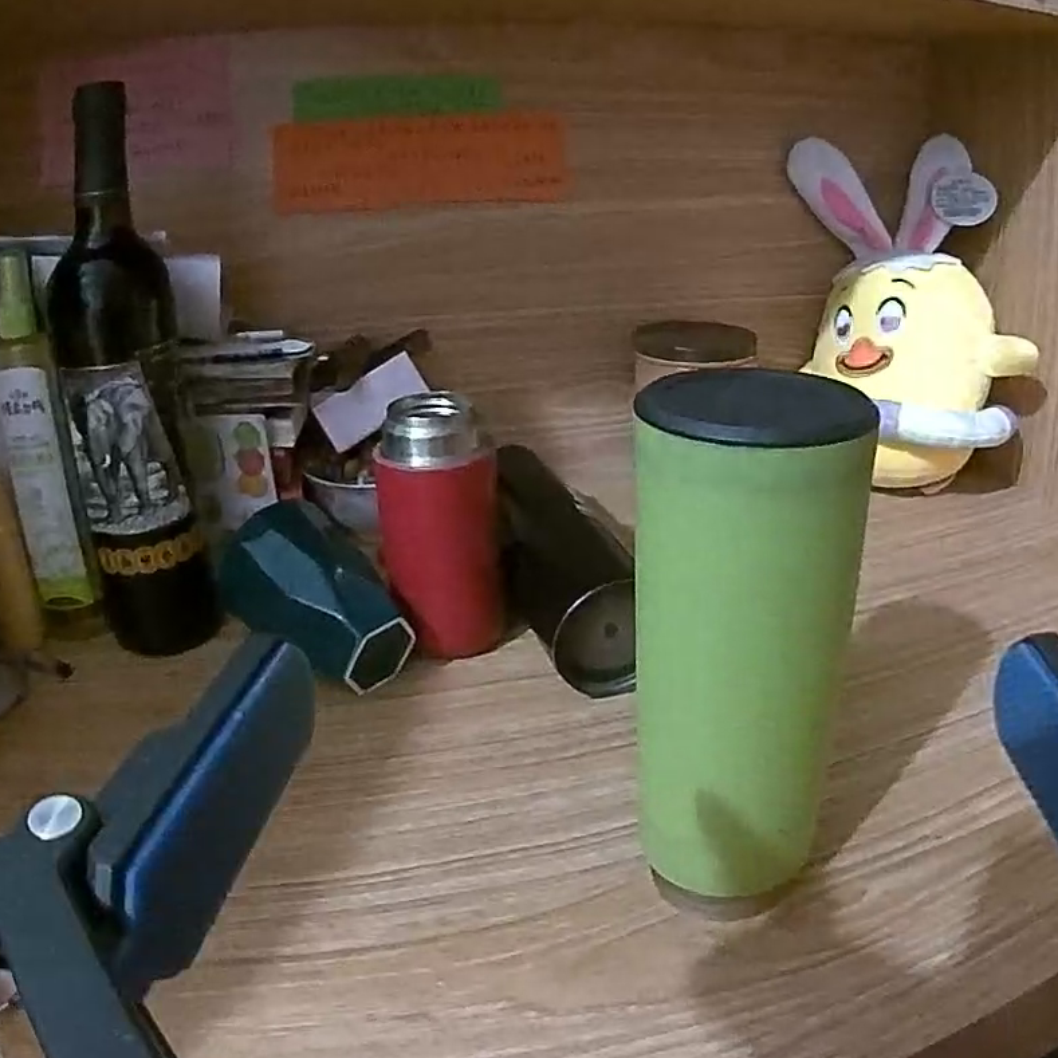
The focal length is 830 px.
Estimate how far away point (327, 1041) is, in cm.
18.3
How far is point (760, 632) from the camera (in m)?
0.21
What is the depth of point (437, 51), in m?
0.52
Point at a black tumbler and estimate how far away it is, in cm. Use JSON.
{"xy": [570, 575], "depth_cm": 37.6}
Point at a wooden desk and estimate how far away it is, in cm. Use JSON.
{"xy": [443, 937], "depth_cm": 23.2}
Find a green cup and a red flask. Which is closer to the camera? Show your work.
Green cup: at (744, 642), depth ≈ 20.8 cm
Red flask: at (436, 535), depth ≈ 37.5 cm
Comparison: 20.8 < 37.5
Closer: green cup
